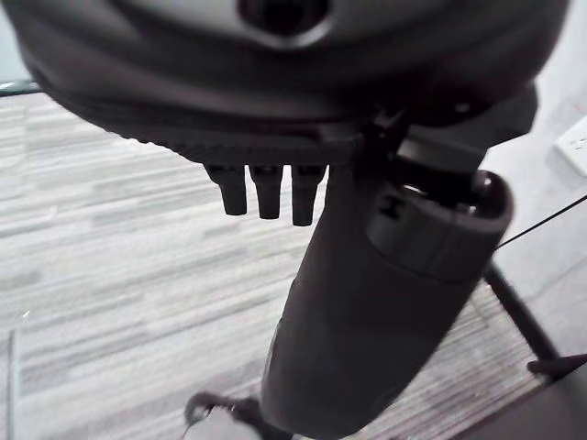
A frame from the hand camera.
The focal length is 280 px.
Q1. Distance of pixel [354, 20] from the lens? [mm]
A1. Its depth is about 41 mm.

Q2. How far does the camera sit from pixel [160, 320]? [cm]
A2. Close to 59.6 cm.

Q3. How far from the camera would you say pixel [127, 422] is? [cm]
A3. I'd say 48.6 cm.

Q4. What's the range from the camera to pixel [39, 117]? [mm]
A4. Looks like 849 mm.

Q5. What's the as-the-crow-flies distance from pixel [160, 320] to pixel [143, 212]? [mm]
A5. Estimated: 301 mm.

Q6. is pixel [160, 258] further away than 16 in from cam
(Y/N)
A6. Y

